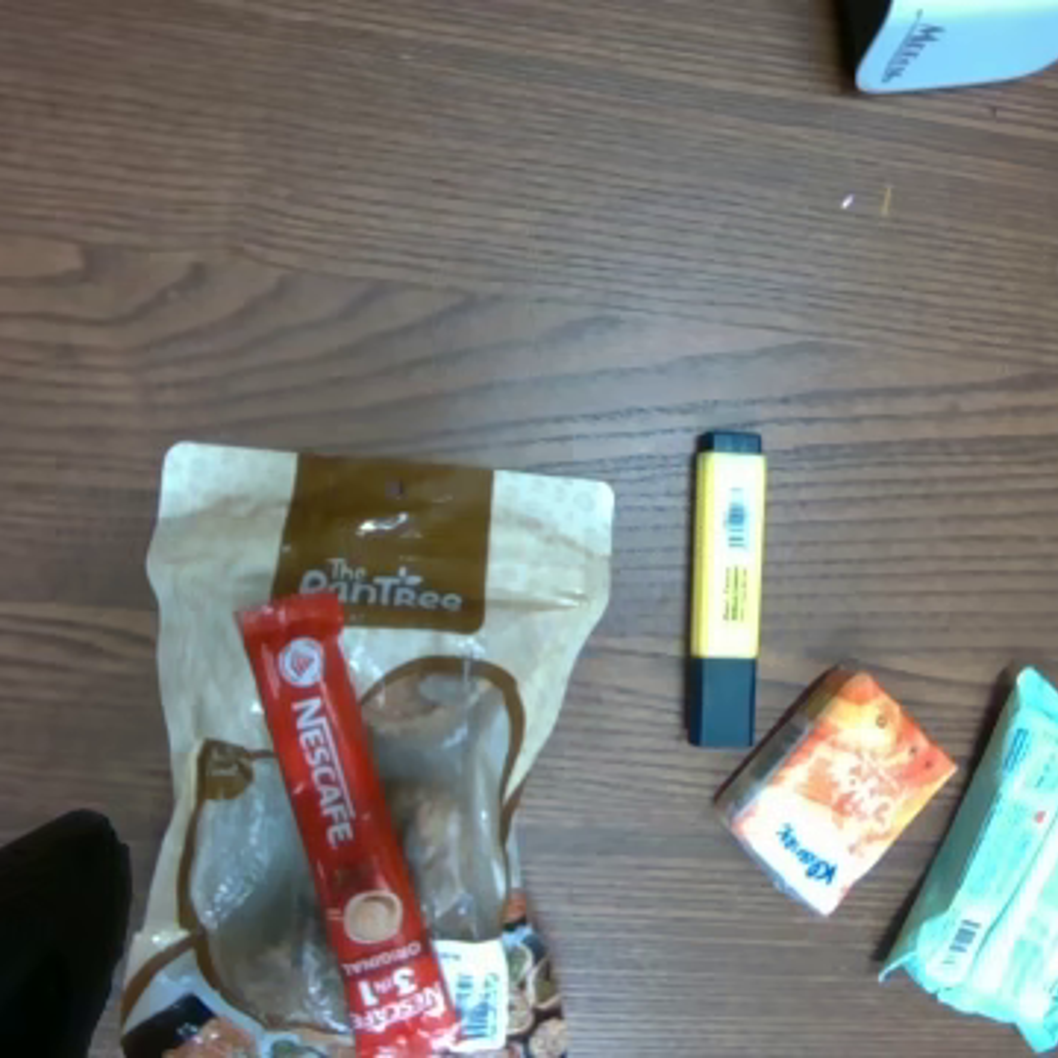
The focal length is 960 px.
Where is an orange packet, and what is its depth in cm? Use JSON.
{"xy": [844, 774], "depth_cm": 34.5}
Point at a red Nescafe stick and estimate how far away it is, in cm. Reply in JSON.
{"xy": [401, 1009], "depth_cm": 30.7}
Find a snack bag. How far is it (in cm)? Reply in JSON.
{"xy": [454, 553], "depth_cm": 33.3}
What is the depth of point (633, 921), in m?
0.361
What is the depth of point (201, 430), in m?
0.333
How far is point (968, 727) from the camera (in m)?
0.383
